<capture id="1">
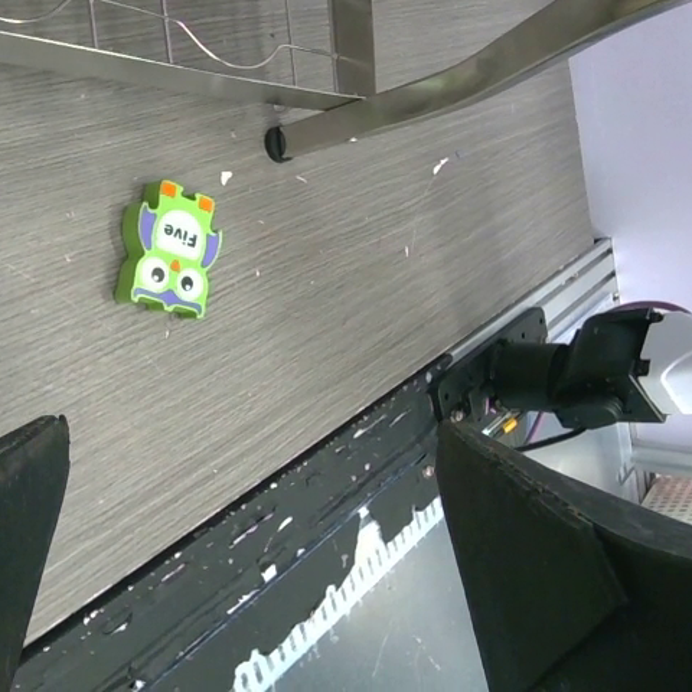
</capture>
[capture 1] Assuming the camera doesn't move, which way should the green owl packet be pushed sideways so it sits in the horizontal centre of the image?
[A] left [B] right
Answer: [B] right
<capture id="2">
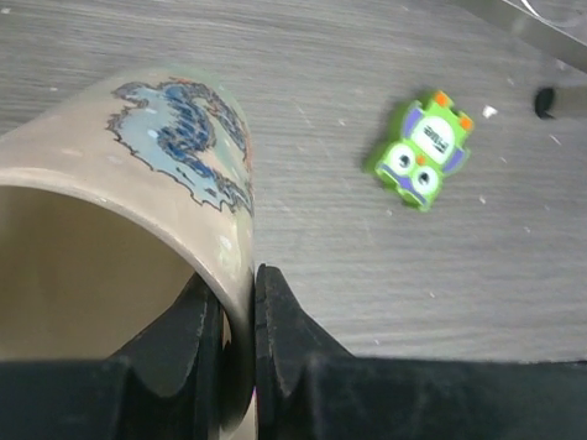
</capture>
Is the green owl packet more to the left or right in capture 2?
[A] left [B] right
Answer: [B] right
